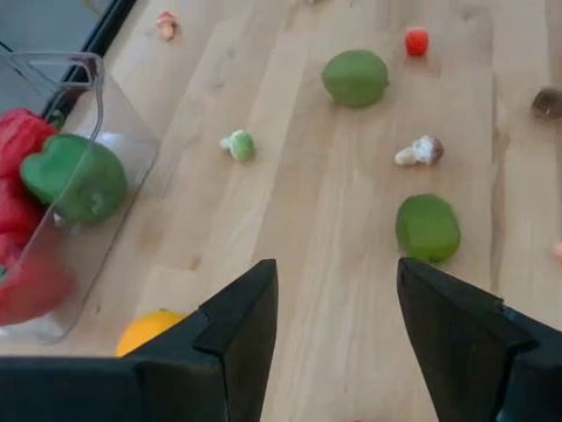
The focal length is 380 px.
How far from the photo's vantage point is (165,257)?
0.356 metres

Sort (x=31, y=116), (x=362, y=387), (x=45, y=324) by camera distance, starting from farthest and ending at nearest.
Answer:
(x=31, y=116), (x=45, y=324), (x=362, y=387)

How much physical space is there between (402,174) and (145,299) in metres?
0.251

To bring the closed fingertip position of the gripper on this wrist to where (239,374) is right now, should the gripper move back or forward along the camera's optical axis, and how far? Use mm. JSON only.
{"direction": "back", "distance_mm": 39}

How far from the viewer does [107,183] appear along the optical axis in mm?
365

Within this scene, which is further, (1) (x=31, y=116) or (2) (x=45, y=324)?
(1) (x=31, y=116)

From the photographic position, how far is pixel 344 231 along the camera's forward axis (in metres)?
0.317

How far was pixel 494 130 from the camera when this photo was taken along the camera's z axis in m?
0.321

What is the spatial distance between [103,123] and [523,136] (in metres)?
0.377

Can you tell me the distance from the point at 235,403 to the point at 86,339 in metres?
0.326

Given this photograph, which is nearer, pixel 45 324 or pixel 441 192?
pixel 441 192

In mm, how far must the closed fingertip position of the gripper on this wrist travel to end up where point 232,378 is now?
51

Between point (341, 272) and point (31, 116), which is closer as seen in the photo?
point (341, 272)

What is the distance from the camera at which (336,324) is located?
28.4 centimetres

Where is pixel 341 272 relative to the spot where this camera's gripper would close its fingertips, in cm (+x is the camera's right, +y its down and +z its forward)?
(3.3, 2.9, 19.3)

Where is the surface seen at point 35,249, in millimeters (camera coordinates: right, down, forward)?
(-200, 31, 318)

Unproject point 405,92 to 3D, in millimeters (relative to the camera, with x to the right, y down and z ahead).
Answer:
(123, -117, 367)

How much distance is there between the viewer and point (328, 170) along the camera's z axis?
35.0 cm

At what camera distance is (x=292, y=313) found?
0.977ft

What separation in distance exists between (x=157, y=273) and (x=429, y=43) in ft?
1.162

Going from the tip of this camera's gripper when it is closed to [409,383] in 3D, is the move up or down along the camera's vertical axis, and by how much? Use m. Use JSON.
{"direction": "down", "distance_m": 0.098}

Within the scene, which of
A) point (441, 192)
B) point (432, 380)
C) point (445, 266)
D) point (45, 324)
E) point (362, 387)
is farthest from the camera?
point (45, 324)

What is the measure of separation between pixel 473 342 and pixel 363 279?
0.234 meters

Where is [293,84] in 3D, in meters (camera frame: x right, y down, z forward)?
(0.014, -0.137, 0.413)

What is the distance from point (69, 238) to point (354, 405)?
0.945 ft

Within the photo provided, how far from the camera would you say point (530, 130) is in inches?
12.24

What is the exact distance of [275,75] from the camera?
42.8 centimetres
